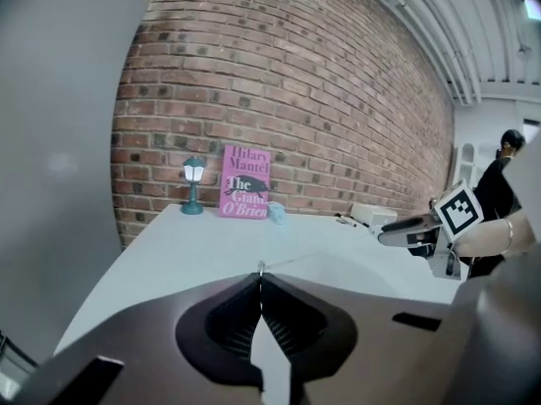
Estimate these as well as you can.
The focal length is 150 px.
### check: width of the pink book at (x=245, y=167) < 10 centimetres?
no

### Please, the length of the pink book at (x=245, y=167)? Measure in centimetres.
23.3 centimetres

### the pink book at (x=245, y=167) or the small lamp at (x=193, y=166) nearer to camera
the small lamp

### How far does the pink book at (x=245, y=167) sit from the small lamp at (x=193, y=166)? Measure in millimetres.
167 millimetres

